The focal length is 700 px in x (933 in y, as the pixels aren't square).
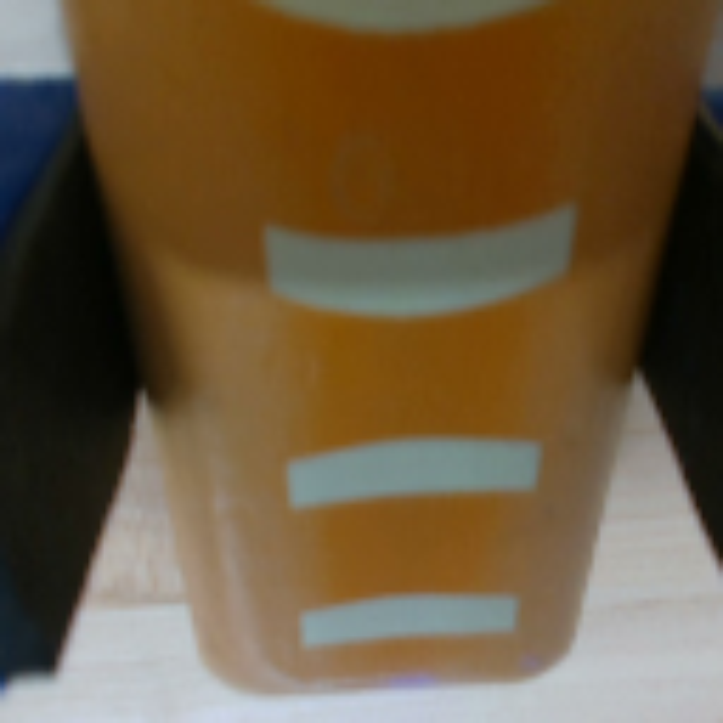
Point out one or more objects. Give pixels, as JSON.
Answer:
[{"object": "bread", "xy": [364, 369]}]

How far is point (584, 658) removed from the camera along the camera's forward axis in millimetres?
126

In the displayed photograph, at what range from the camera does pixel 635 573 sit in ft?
0.376

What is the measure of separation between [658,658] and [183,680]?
0.085 metres

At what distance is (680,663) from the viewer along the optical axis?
5.04 inches

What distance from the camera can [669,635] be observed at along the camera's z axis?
123 mm

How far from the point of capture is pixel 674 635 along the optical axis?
12.3 cm

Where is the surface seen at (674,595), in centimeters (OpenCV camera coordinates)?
(5.2, 3.0, 11.8)

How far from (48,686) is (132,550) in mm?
35

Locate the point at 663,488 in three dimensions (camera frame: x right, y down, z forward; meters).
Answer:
(0.045, 0.014, 0.105)

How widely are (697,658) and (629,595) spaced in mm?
22

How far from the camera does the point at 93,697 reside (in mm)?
128

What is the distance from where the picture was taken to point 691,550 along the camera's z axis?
112 millimetres

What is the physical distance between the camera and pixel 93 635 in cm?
11.9

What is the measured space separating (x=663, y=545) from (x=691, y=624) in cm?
1.9
